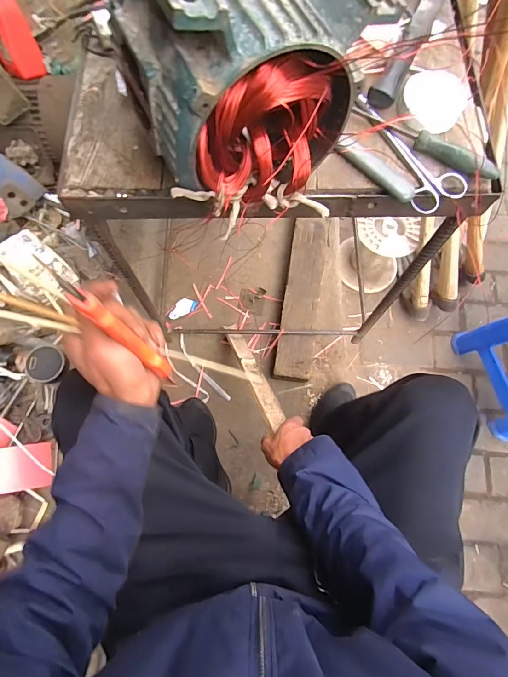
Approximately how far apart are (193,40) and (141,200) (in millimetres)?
197

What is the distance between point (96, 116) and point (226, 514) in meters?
0.544

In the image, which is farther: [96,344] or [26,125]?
[26,125]

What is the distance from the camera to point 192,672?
231mm

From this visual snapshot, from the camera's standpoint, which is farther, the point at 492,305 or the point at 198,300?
the point at 492,305

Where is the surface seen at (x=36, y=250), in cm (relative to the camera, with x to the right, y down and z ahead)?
(-44.5, -18.0, 75.0)

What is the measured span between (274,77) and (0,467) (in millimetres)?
783

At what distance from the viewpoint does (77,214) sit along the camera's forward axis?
18.04 inches

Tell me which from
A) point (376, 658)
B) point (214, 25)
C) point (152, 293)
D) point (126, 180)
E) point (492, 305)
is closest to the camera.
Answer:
point (214, 25)

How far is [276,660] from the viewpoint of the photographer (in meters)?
0.241

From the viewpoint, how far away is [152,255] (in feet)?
3.107

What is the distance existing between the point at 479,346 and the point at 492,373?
0.091 m

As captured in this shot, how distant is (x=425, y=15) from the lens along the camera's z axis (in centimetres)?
51.5

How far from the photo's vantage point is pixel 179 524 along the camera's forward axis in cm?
47.5

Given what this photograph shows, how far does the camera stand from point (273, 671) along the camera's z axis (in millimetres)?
234

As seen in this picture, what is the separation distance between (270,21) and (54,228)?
0.736m

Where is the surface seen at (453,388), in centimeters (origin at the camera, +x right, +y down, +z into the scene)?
(26.9, 6.8, 49.6)

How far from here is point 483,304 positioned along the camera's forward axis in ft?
4.356

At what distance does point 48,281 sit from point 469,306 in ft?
4.354

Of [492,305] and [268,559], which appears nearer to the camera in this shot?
[268,559]

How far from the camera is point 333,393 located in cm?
95.4

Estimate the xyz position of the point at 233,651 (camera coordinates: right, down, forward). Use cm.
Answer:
(-1.3, 21.0, 24.6)

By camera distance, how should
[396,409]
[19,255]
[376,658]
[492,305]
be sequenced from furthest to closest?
[492,305], [19,255], [396,409], [376,658]
